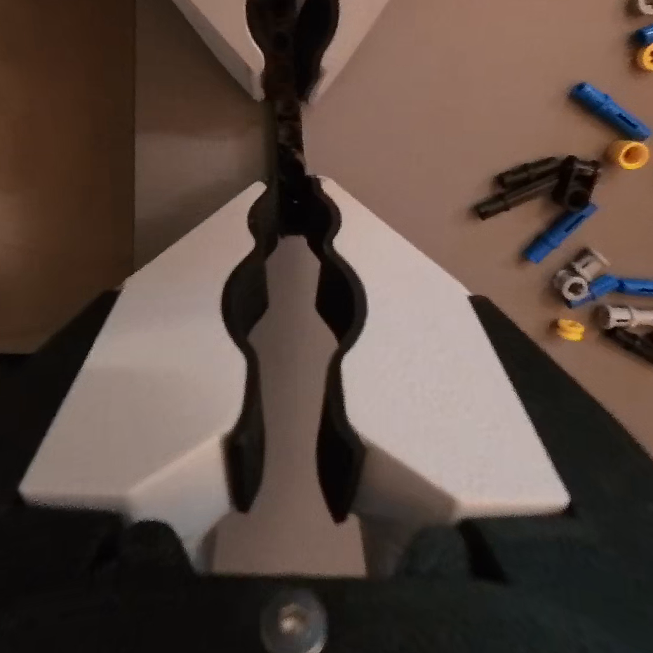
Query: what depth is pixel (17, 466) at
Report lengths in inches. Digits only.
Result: 2.7
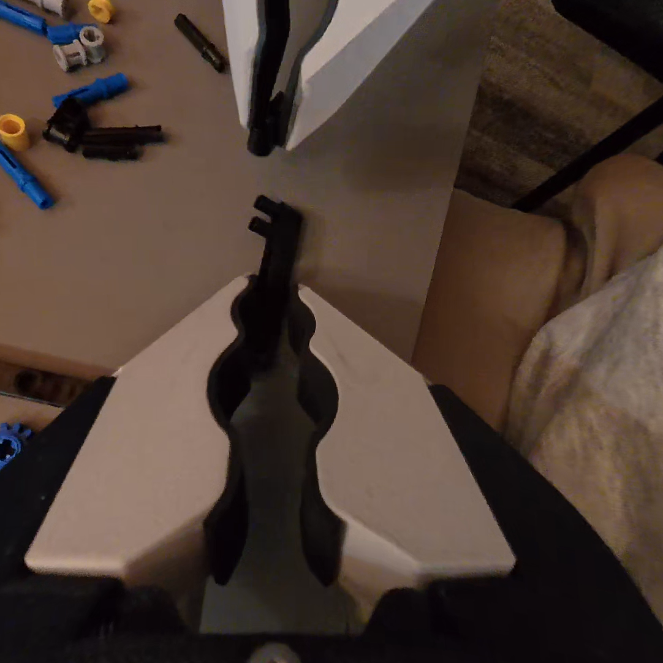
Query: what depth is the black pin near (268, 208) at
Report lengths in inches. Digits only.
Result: 6.4
